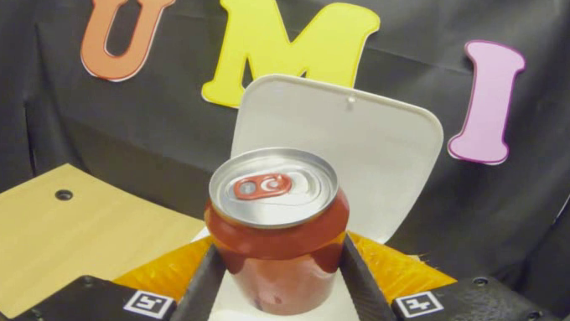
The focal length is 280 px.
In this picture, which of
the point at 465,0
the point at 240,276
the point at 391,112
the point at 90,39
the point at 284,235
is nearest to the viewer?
the point at 284,235

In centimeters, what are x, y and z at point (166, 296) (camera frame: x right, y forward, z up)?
(-4.3, 8.2, -6.0)

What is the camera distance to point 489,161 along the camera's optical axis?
18.29 inches

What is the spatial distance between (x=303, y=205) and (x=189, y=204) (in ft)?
2.115

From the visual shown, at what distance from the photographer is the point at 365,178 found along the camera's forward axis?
0.793ft

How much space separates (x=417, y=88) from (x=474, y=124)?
0.158 meters

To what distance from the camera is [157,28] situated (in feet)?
1.724

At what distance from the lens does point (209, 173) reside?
2.049 ft

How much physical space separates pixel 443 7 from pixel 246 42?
1.481 ft

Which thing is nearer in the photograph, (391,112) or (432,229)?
(391,112)

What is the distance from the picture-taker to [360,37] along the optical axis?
472mm

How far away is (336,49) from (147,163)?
1.846ft

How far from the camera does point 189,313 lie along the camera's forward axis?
0.078 meters

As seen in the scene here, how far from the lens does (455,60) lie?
0.442m

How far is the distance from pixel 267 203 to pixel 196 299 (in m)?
0.054

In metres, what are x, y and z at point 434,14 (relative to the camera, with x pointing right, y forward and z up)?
(0.327, 0.427, 0.339)

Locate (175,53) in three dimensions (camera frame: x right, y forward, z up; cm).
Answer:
(-25.9, 54.1, 27.5)

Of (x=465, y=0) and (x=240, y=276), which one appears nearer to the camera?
(x=240, y=276)

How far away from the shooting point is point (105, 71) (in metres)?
0.569

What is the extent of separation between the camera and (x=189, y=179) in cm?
64.2

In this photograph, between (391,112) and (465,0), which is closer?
(391,112)

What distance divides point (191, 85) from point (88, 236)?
0.491 m

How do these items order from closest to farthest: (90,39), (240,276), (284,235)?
1. (284,235)
2. (240,276)
3. (90,39)
